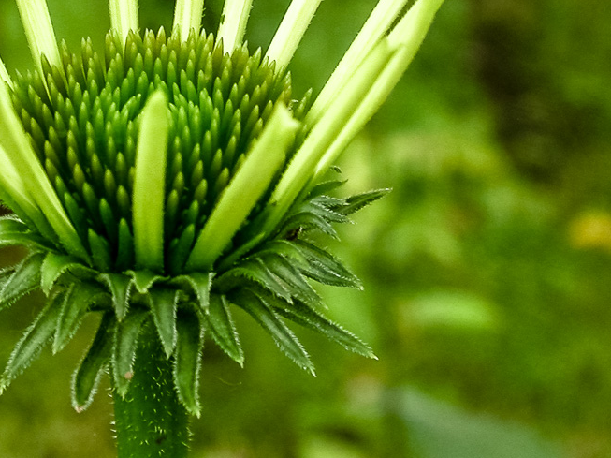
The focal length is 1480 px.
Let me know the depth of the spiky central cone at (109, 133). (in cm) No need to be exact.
Around 13 cm

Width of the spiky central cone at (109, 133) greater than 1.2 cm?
Yes

